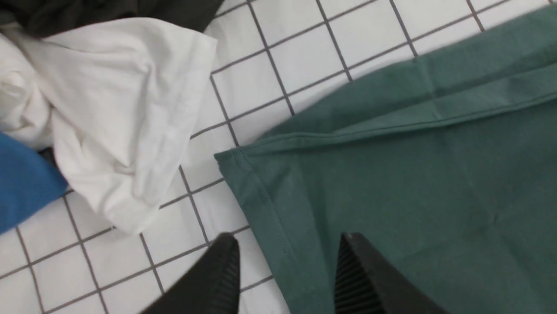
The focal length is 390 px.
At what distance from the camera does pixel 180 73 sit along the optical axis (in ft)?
0.904

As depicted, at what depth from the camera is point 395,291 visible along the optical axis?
0.269ft

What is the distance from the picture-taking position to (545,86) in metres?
0.254

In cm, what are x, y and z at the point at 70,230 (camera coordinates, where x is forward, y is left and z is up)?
(30.8, 16.4, -5.3)

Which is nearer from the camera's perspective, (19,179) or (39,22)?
(39,22)

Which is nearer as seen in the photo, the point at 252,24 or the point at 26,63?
the point at 26,63

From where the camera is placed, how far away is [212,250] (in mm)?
101

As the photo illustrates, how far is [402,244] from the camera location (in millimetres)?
270

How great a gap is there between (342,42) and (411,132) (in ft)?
0.272

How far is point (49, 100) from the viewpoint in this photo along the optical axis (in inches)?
10.80

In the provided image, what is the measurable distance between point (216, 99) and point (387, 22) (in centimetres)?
13.7

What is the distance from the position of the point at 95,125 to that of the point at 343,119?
0.174 meters

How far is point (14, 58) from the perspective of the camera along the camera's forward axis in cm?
24.7

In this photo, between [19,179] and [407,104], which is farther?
[19,179]

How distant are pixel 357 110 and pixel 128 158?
16.9cm

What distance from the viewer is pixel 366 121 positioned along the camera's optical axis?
270mm

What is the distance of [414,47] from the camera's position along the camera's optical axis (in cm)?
28.0

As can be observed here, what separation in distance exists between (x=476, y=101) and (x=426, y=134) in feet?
0.125

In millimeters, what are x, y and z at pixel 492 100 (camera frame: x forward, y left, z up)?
(261, -140, 41)

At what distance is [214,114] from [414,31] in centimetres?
15.6

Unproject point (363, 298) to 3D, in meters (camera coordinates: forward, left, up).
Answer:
(0.091, -0.019, -0.031)
